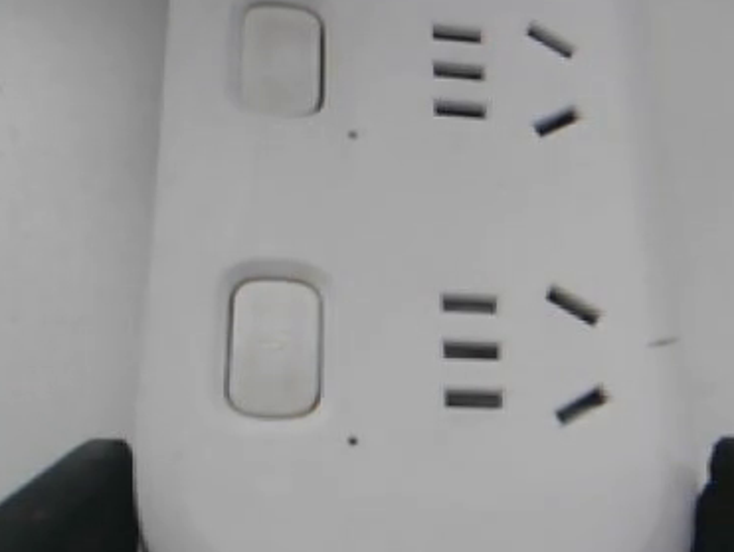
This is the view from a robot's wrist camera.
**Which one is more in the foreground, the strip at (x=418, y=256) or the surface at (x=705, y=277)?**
strip at (x=418, y=256)

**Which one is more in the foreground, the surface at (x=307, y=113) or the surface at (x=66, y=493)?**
surface at (x=66, y=493)

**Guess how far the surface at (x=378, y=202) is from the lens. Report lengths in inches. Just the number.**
4.6

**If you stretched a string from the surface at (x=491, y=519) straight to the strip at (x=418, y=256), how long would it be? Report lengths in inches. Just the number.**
1.2

